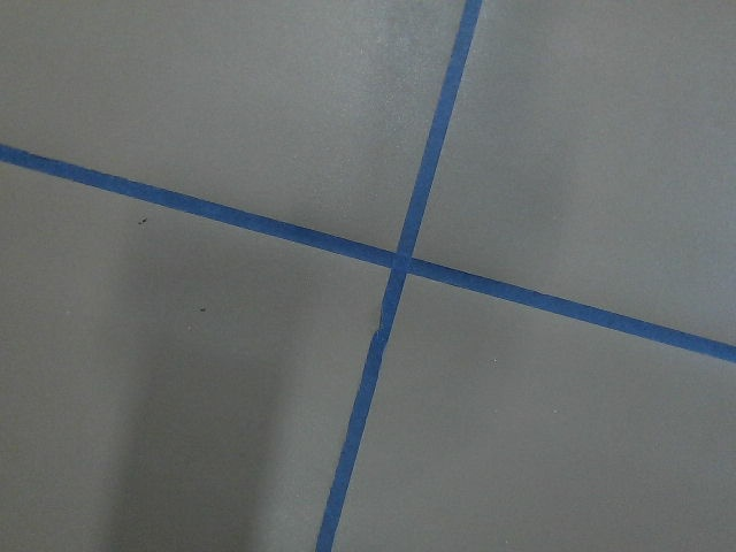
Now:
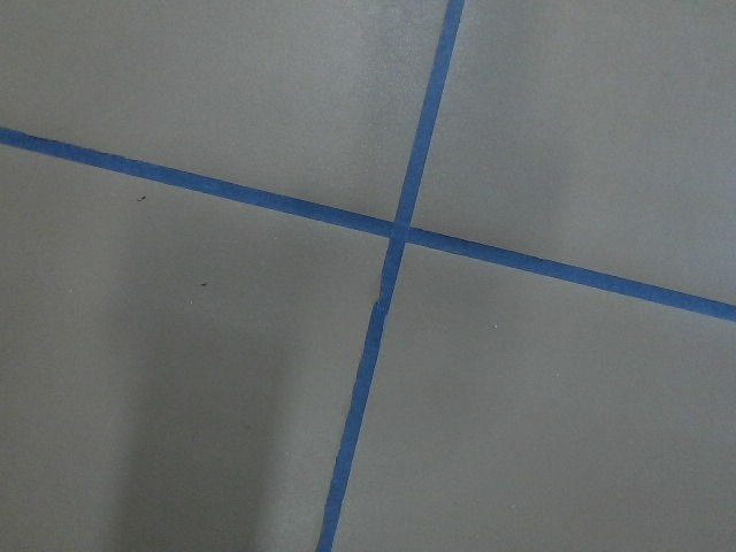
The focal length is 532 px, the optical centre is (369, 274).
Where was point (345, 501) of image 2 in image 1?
[338, 531]
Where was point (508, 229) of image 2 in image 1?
[511, 263]
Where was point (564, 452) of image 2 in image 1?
[558, 488]
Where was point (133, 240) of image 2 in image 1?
[133, 263]
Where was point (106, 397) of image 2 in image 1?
[101, 420]
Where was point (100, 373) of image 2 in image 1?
[96, 395]
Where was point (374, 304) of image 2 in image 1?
[373, 334]
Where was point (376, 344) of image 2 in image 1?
[374, 374]
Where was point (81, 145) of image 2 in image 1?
[82, 165]
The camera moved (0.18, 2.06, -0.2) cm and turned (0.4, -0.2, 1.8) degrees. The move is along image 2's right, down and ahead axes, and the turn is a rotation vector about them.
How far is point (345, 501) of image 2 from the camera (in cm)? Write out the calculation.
Match in image 1: (338, 531)
Lens distortion: small
Corrected for the turn = (338, 531) rotated by (-0.4, 0.2, -1.8) degrees = (348, 536)
Shift in y = 536 − 501 = 35 px
Pixels from centre = 536 − 274 = 262 px
Depth = (focal length × move down − pixels from centre × move ahead) / shift = (532 × 2.06 − 262 × (-0.2)) / 35 = (1095.92 − (-52.4)) / 35 = 1148.32 / 35 = 32.8 cm
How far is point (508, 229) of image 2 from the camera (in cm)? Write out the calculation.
Match in image 1: (511, 263)
Lens distortion: small
Corrected for the turn = (511, 263) rotated by (-0.4, 0.2, -1.8) degrees = (513, 262)
Shift in y = 262 − 229 = 33 px
Pixels from centre = 262 − 274 = -12 px
Depth = (focal length × move down − pixels from centre × move ahead) / shift = (532 × 2.06 − (-12) × (-0.2)) / 33 = (1095.92 − 2.4) / 33 = 1093.52 / 33 = 33.1 cm
